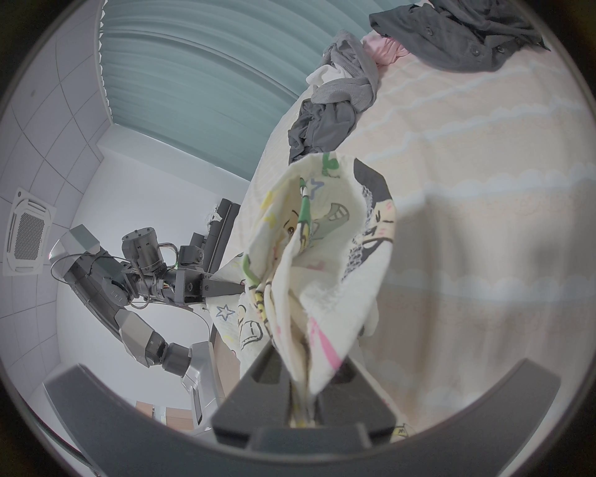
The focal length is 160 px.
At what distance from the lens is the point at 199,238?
2.133 metres

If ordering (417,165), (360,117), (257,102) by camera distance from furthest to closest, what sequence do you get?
(257,102), (360,117), (417,165)

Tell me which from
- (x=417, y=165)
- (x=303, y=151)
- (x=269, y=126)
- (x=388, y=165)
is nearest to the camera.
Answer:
(x=417, y=165)

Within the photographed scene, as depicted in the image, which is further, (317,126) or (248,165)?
(248,165)

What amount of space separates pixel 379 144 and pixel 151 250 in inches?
14.50

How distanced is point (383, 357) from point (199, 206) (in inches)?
106.06

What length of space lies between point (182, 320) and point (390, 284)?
9.590 ft

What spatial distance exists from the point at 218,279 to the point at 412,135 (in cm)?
32.3

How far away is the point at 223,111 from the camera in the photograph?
4.283 ft

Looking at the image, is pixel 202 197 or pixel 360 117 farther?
pixel 202 197

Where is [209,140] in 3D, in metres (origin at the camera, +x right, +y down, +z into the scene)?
(-1.157, -1.280, 1.727)

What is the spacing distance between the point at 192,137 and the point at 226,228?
1.388 m

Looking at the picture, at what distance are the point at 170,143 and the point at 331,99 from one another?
276.2cm

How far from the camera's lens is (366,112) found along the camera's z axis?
0.235 meters

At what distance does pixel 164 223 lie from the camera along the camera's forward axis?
6.326ft

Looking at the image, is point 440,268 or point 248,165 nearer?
point 440,268

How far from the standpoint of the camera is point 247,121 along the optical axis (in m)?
1.415

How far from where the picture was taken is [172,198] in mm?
1963

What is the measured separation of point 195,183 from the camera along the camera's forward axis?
212.8 cm

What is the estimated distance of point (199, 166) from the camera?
6.971 feet

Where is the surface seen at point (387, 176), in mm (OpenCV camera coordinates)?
(104, -72, 164)

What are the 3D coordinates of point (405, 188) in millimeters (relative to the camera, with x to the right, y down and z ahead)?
(109, -51, 141)

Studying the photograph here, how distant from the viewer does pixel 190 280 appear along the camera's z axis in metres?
0.197
